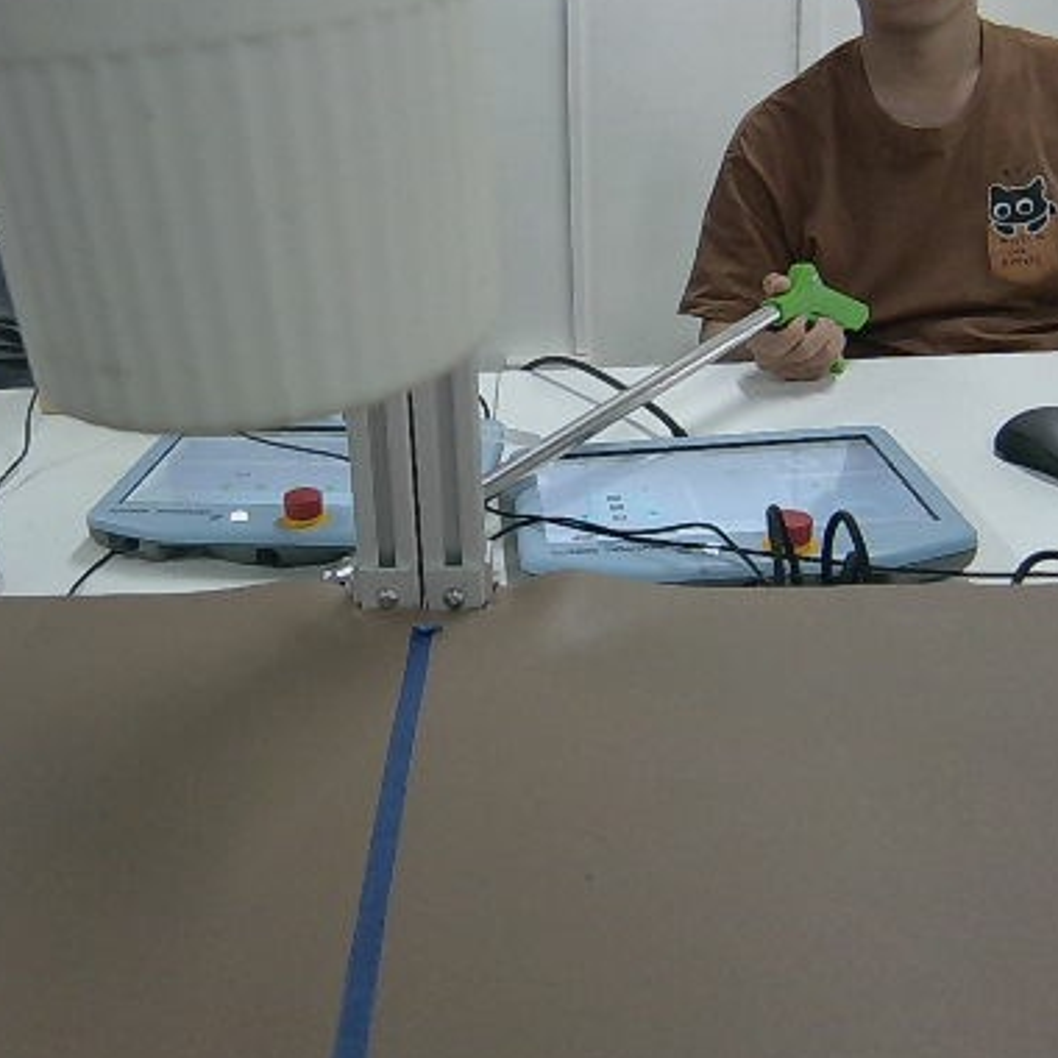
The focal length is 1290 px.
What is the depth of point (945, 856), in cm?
44.4
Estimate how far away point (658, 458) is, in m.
1.00
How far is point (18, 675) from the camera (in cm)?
60.2
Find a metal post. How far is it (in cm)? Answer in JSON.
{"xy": [419, 491], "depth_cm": 60.8}
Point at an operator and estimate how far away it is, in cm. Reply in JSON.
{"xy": [950, 182], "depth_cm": 144.4}
